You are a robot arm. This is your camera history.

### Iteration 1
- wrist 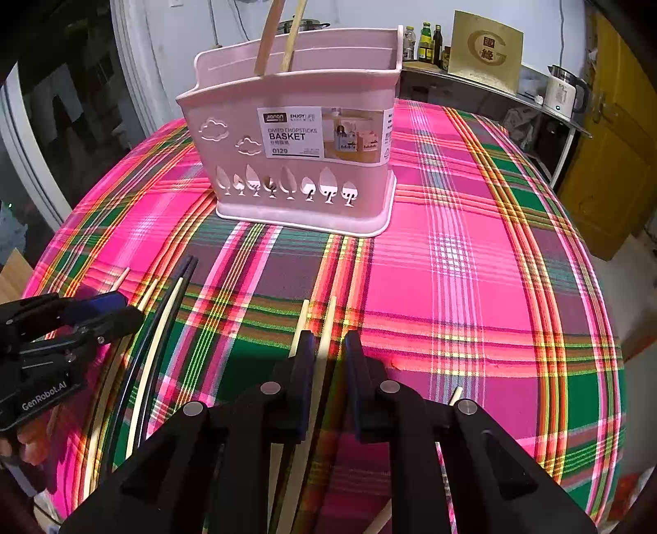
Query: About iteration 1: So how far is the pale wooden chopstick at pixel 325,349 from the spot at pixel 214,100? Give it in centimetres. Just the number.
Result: 16.0
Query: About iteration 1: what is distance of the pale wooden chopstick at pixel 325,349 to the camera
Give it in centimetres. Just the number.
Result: 12.7

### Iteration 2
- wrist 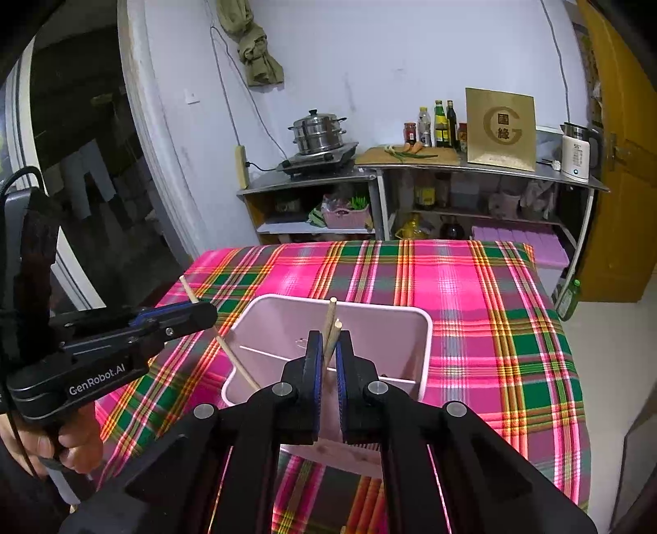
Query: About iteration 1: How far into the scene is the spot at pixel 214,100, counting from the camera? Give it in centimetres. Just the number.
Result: 11.5

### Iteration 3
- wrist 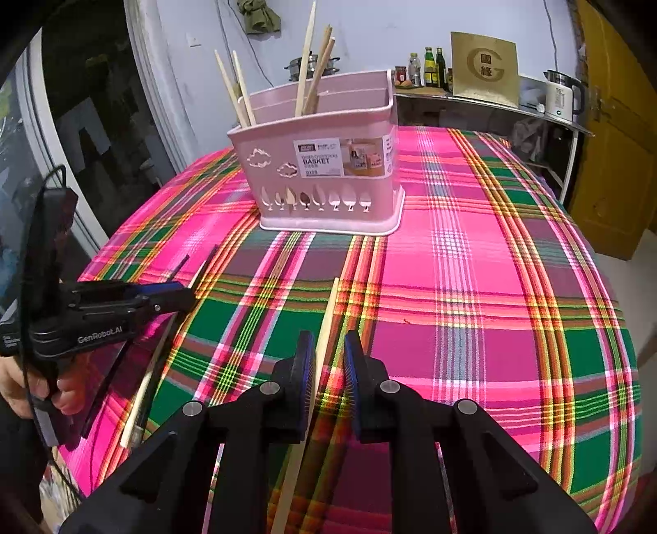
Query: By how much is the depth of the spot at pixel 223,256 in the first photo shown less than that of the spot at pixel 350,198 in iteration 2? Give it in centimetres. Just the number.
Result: 95.8
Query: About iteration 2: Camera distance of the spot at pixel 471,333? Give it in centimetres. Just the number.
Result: 28.8
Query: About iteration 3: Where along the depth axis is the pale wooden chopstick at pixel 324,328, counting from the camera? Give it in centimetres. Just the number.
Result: 16.1
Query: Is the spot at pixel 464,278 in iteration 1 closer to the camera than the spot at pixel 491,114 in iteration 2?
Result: Yes
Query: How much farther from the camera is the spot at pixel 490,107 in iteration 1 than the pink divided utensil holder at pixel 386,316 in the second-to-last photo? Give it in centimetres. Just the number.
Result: 73.2
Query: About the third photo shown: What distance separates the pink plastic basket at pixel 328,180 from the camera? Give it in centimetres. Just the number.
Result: 19.9
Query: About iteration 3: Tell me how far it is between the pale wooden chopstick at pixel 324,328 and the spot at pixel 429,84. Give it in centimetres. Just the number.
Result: 148.6
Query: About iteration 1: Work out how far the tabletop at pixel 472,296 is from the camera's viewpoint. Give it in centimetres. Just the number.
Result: 13.7
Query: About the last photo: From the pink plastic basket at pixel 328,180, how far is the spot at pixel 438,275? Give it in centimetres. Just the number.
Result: 11.5
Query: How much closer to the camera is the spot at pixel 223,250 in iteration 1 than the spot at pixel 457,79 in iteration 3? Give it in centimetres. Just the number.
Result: 52.8
